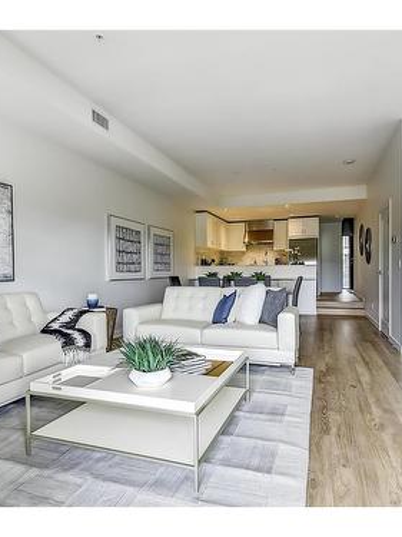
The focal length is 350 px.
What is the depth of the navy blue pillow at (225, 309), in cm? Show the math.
Edge pixels: (234, 290), (220, 324)
True span ≈ 38.9 cm
Span in pixels = √((234 - 220)² + (324 - 290)²) = 37 px
Depth = focal length × true span / span in pixels = 350 × 38.9 / 37 = 368.0 cm
